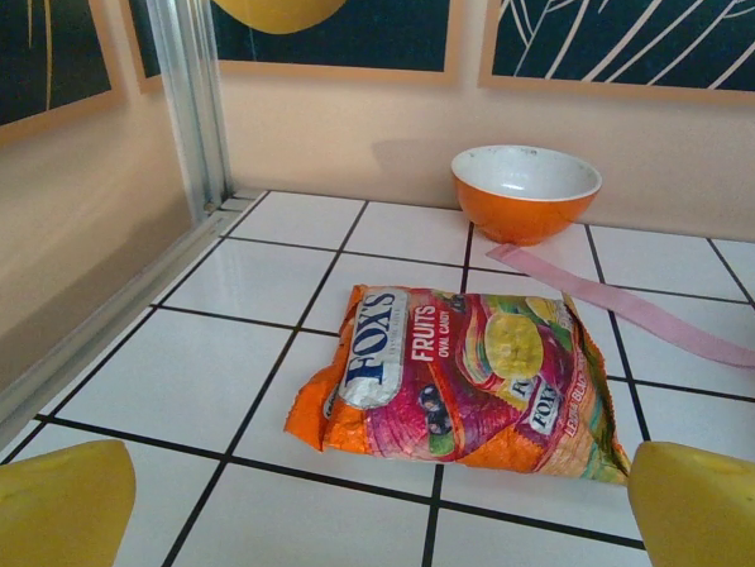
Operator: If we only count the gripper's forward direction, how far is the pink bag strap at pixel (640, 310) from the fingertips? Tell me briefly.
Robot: Something like 22.7 centimeters.
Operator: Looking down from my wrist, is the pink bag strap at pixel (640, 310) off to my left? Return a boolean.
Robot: false
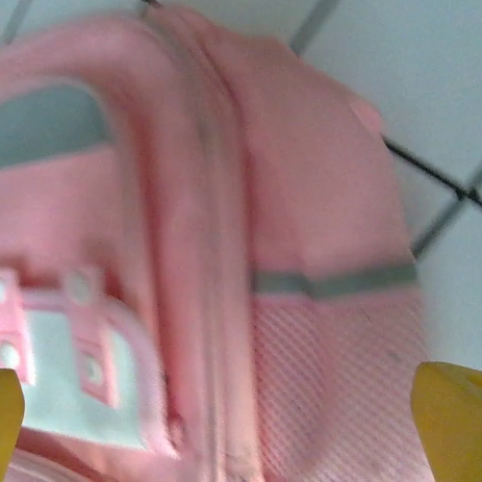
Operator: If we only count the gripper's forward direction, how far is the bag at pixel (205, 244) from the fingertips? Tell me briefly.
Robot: Something like 7.1 centimeters.
